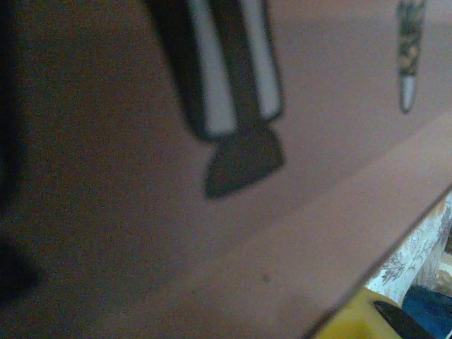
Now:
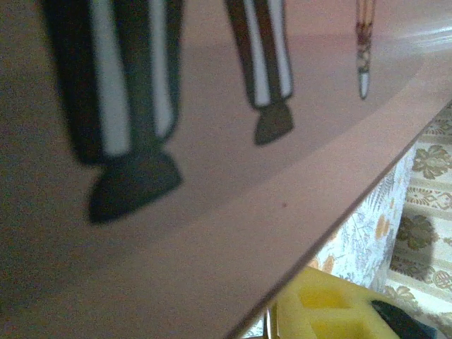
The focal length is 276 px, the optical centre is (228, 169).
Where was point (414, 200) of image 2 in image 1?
out of view
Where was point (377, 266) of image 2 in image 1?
[430, 248]
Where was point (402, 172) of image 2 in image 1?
out of view
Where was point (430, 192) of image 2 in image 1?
out of view
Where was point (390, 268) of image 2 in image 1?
[446, 250]
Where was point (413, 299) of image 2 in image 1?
out of view
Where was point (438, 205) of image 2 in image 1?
out of view
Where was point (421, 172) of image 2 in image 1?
out of view
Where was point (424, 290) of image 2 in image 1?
out of view
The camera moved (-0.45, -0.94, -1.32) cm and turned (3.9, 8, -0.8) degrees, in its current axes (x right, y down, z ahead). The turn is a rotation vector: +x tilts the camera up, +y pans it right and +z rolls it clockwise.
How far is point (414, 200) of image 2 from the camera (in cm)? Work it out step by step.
Match in image 1: out of view, so can't triangulate
Depth ≈ 54.1 cm
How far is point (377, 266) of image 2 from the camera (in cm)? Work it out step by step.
Match in image 1: (430, 248)
Lens distortion: small
With the camera's turn undone = (430, 248) rotated by (-3.9, -8, 0.8) degrees = (378, 263)
Parallax in y = 263 - 266 = -3 px, too small to triangulate
Depth ≈ 43.3 cm
